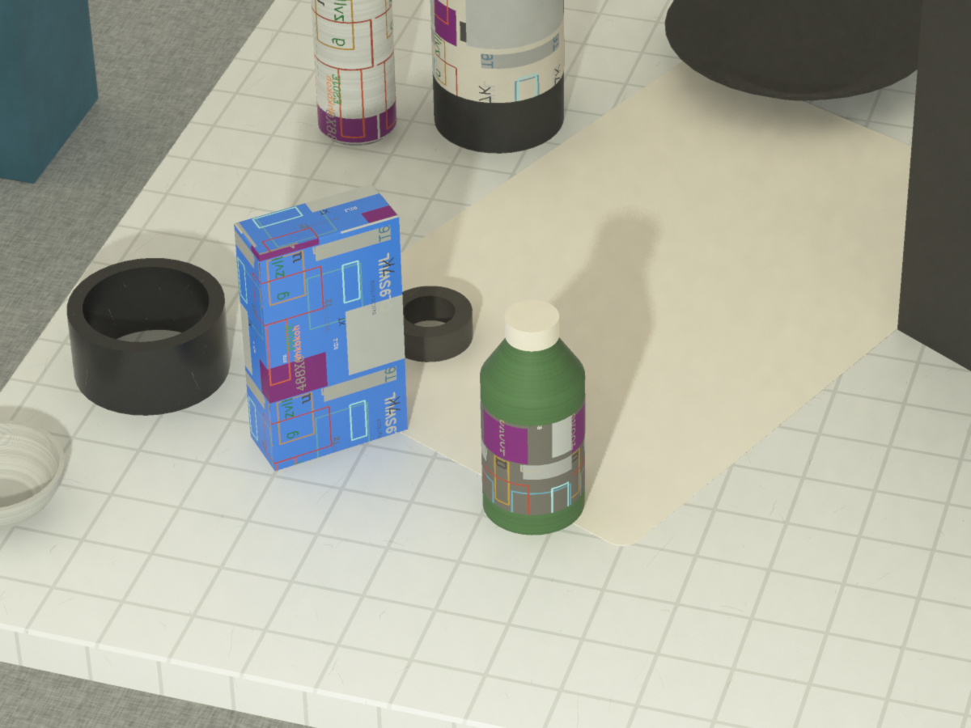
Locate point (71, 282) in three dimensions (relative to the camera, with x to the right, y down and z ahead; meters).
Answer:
(-0.459, -0.090, 3.541)

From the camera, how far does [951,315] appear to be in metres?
1.917

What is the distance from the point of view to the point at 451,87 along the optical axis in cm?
210.7

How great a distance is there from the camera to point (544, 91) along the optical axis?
2.108m

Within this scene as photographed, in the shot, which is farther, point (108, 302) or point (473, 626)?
point (108, 302)

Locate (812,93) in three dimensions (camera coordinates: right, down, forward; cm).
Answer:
(22.2, -18.4, 216.6)

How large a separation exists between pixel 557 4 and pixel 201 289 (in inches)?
12.77

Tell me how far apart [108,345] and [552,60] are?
0.393m

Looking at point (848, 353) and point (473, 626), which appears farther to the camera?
point (848, 353)

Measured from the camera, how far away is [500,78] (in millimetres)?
2087

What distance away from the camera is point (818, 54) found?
2206mm

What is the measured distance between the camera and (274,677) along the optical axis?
1.723 metres

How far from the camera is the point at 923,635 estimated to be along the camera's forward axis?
1741 millimetres

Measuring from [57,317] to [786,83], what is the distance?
53.4cm

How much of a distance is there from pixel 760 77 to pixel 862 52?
7.9cm

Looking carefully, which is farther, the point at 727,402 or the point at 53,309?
the point at 53,309

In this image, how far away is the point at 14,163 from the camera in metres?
3.683

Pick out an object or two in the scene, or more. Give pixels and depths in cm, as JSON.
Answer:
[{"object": "box", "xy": [322, 325], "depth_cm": 181.5}]
